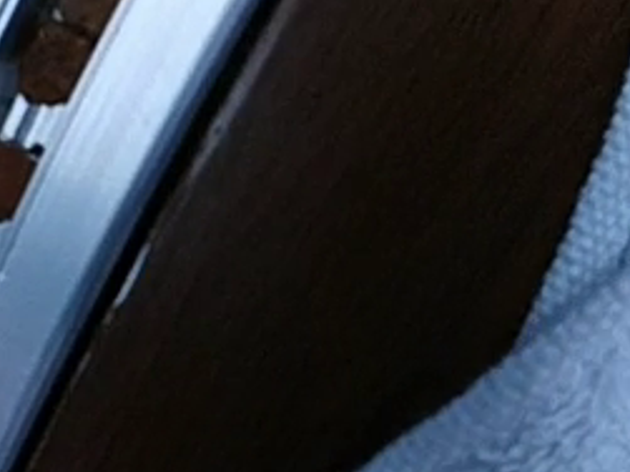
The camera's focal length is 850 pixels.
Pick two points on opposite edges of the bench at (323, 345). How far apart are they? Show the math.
Actual size ≈ 3.3 cm
Opposite edges: (152, 250), (435, 408)
Size in pixels = √((435 − 152)² + (408 − 250)²) = 324 px
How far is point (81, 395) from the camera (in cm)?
8.6
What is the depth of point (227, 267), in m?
0.081
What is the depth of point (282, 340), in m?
0.083
